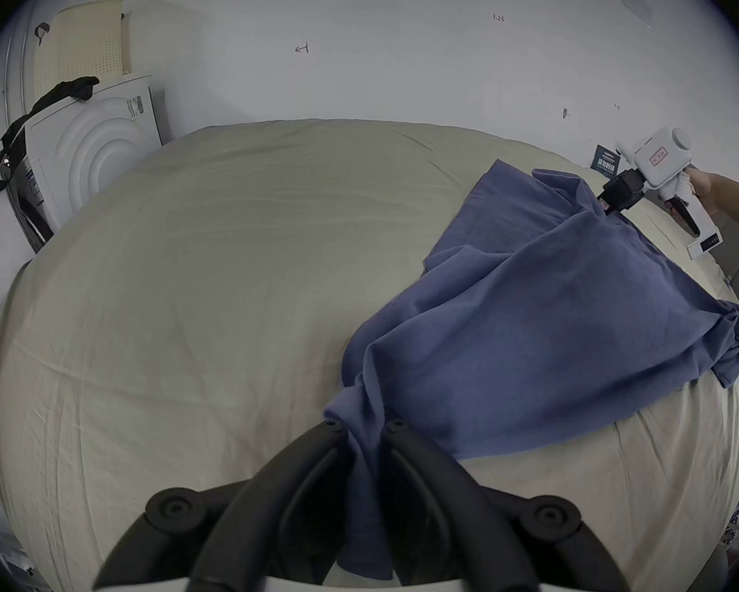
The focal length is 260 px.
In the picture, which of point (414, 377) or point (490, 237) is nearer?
point (414, 377)

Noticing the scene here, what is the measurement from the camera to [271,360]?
12.8 centimetres

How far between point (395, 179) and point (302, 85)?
750 millimetres

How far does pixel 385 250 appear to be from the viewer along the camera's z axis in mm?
192

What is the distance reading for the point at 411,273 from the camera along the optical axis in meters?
0.176

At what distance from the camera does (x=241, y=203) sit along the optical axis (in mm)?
243

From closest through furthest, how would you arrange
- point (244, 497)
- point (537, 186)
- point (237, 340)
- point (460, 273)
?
point (244, 497) → point (237, 340) → point (460, 273) → point (537, 186)

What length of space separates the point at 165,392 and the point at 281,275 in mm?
108

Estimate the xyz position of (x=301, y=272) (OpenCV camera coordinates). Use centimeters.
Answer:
(-4.7, -1.7, 17.3)

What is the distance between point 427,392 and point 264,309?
0.107 meters

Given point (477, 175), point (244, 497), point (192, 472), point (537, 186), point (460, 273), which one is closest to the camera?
point (244, 497)

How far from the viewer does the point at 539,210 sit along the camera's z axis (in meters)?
0.242

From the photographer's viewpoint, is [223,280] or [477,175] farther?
[477,175]

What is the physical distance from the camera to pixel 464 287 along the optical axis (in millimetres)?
161

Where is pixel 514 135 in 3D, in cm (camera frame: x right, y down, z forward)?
(54.2, -60.5, 73.6)

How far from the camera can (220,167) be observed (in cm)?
33.1

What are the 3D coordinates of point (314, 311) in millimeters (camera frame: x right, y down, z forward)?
(-33, 9, 151)

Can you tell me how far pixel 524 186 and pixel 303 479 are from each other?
35.4cm

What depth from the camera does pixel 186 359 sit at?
0.124m

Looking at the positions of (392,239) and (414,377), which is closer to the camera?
(414,377)

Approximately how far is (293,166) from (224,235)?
0.168m

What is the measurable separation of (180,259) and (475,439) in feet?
0.831

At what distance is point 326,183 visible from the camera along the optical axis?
0.894 feet
